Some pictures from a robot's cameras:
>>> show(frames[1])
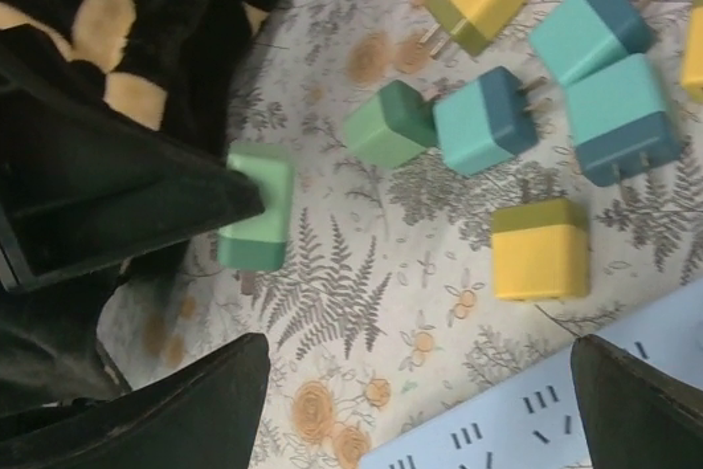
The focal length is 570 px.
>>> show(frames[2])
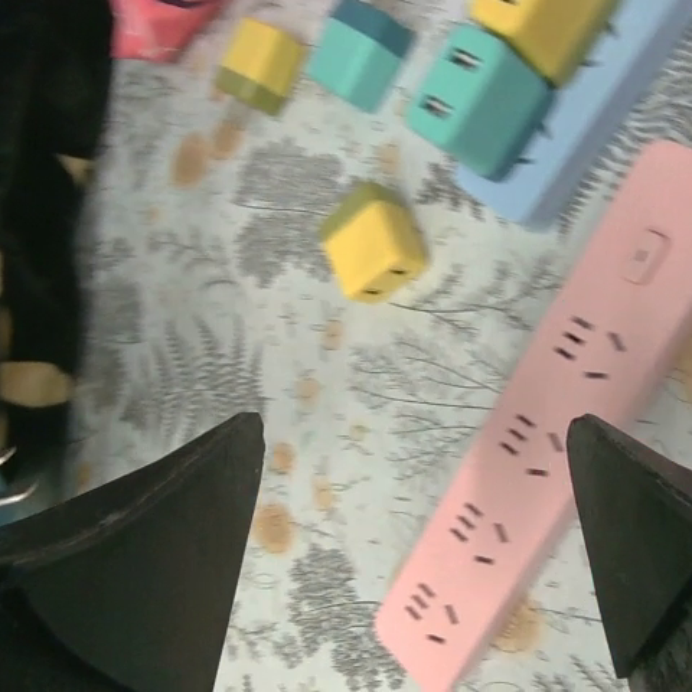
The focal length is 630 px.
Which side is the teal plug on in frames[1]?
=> Right
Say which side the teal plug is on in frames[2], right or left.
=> Right
